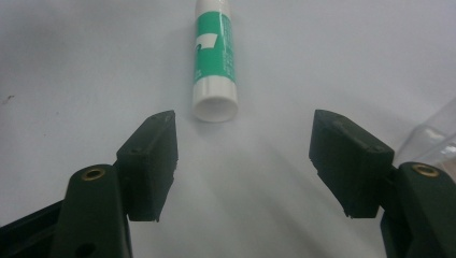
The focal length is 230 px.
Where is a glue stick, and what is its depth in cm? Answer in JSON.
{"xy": [214, 81], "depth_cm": 12.4}
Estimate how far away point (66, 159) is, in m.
0.128
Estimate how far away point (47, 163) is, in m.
0.127
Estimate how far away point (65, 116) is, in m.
0.143
